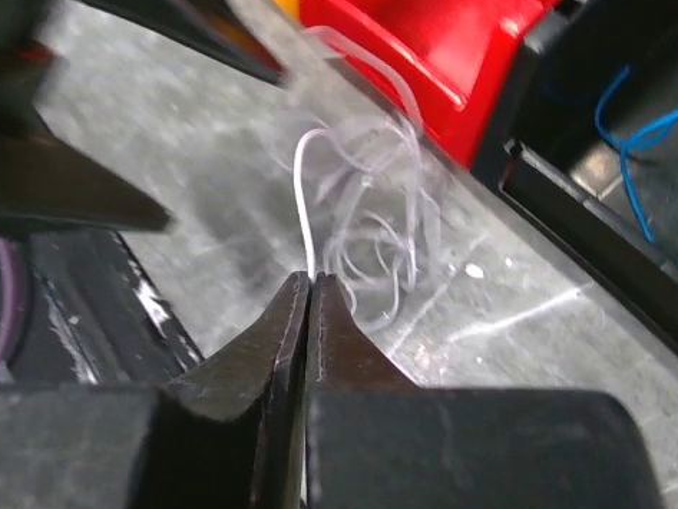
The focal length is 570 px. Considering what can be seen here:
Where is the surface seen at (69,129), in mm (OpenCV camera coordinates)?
(-191, -88, 390)

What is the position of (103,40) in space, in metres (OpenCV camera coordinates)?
(-0.168, -0.152, 0.389)

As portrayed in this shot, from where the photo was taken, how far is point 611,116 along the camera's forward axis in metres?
0.233

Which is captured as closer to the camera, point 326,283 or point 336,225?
point 326,283

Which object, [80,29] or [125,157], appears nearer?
[125,157]

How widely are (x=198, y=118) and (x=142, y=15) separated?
16.6 cm

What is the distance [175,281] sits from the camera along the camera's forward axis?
0.326m

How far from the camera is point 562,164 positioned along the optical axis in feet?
0.784

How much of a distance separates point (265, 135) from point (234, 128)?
0.024 m

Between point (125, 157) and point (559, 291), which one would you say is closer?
point (559, 291)

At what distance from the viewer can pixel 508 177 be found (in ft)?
0.704

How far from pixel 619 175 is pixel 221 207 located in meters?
0.204

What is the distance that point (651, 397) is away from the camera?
21.6 cm

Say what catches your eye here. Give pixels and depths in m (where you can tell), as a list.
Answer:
- black plastic bin (609,235): 0.191 m
- grey marbled table (509,297): 0.244 m
- thin white curly cable (361,212)

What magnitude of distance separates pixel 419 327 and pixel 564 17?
14.3 cm

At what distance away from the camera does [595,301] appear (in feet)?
0.752

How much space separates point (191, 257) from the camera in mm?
324

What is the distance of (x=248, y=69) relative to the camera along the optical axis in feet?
0.693
